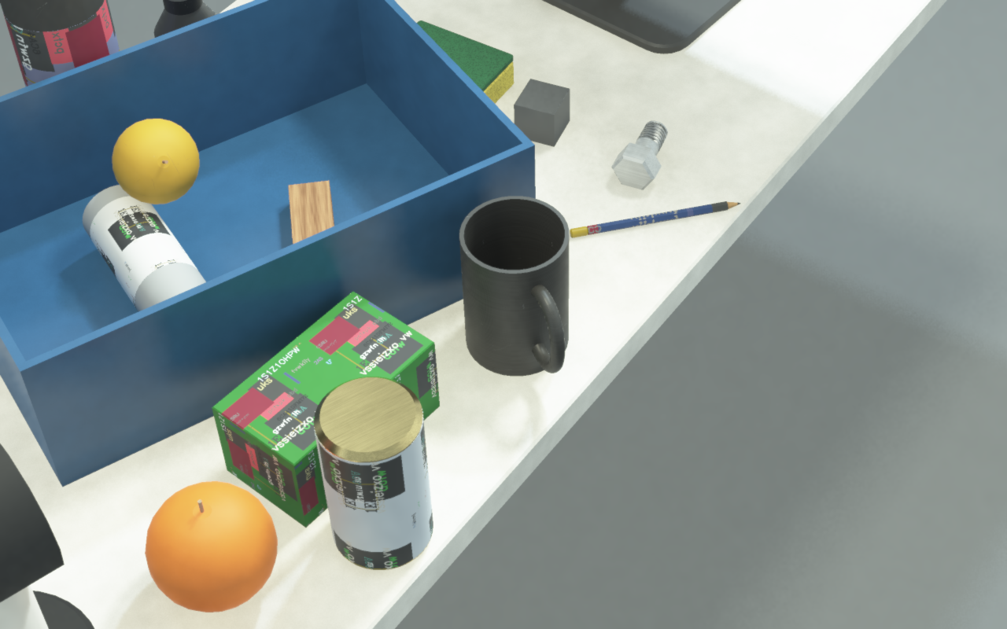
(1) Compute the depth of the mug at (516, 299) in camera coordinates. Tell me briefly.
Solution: The camera is 112 cm from the mug at (516, 299).
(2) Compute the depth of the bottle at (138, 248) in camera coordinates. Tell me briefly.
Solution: The camera is 120 cm from the bottle at (138, 248).
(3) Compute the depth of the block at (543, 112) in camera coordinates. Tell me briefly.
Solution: The camera is 132 cm from the block at (543, 112).
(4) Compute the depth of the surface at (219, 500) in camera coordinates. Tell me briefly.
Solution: The camera is 102 cm from the surface at (219, 500).
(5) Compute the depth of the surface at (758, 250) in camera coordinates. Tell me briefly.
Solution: The camera is 238 cm from the surface at (758, 250).
